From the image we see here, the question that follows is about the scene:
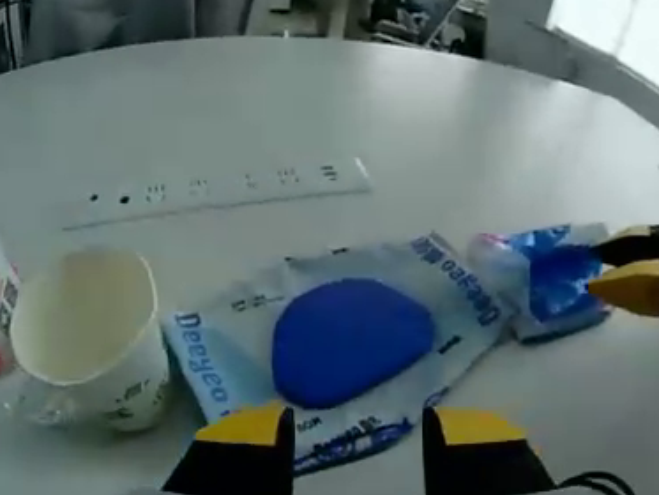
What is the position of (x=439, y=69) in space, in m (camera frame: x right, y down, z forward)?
(0.201, -0.337, 0.631)

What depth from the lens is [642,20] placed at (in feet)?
4.054

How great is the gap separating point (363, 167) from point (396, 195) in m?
0.051

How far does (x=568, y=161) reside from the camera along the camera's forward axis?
436 millimetres

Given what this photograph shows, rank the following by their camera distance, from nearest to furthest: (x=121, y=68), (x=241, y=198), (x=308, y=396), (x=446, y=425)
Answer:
1. (x=446, y=425)
2. (x=308, y=396)
3. (x=241, y=198)
4. (x=121, y=68)

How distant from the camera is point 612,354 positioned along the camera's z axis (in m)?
0.227

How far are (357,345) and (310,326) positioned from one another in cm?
3.2

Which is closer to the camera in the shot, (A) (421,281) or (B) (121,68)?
(A) (421,281)

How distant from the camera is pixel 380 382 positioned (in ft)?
0.693

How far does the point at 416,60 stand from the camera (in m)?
0.653

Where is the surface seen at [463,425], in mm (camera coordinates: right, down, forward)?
(36, 50, 91)

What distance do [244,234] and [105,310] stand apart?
0.490 feet

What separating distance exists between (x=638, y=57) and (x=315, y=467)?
2385 millimetres

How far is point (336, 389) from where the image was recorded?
0.201 metres

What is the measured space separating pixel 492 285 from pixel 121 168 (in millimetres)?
366

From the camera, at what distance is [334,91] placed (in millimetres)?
502

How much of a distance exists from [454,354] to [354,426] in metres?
0.082

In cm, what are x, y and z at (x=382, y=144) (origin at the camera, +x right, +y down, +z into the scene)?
(5.8, -11.5, 40.5)

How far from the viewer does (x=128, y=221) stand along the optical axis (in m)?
0.291

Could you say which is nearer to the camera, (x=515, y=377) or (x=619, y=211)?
(x=515, y=377)

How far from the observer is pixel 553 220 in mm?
339

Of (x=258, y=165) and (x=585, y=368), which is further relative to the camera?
(x=258, y=165)

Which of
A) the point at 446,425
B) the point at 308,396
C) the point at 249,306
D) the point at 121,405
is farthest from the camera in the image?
the point at 249,306
